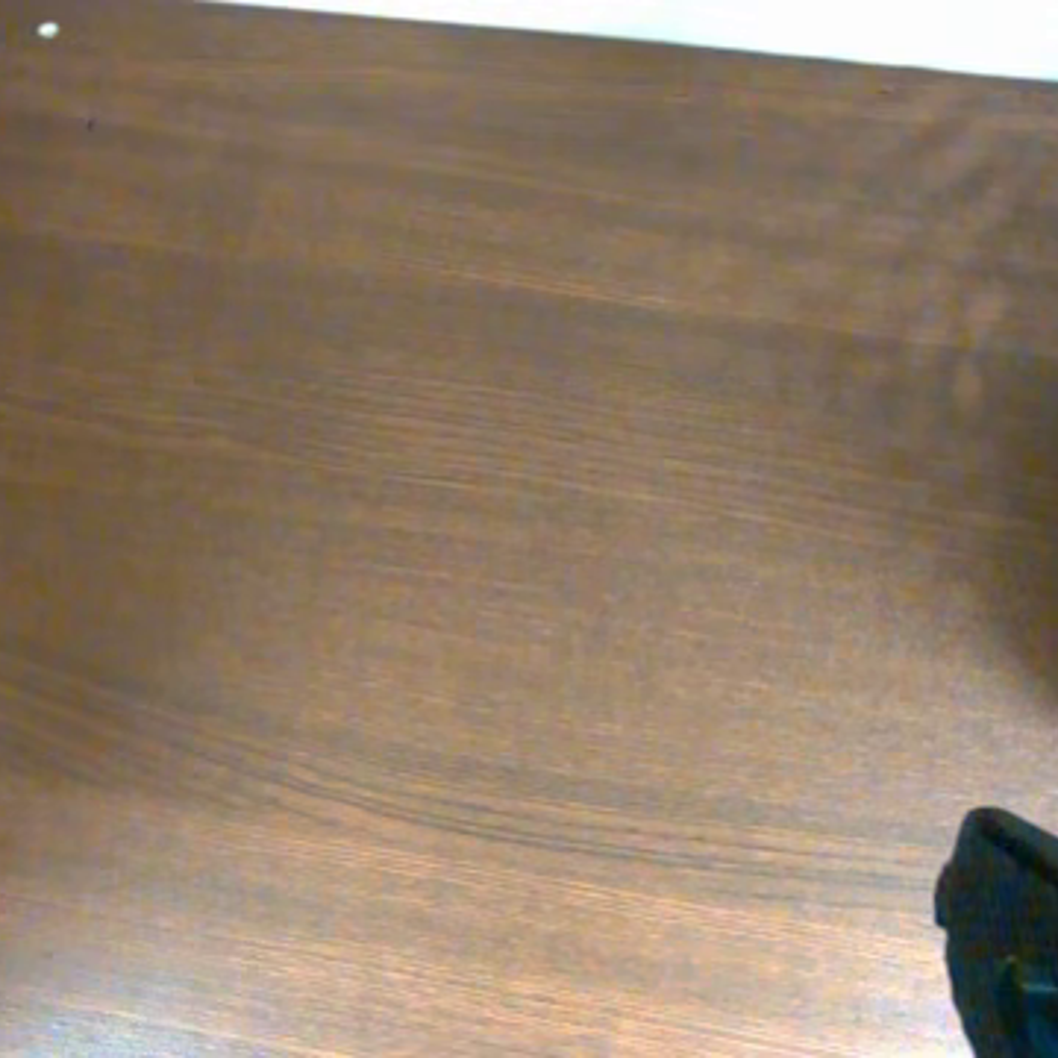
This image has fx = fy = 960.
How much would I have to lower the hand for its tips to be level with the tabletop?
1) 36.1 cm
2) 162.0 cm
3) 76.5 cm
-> 1)
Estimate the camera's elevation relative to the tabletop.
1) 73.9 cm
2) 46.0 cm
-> 2)
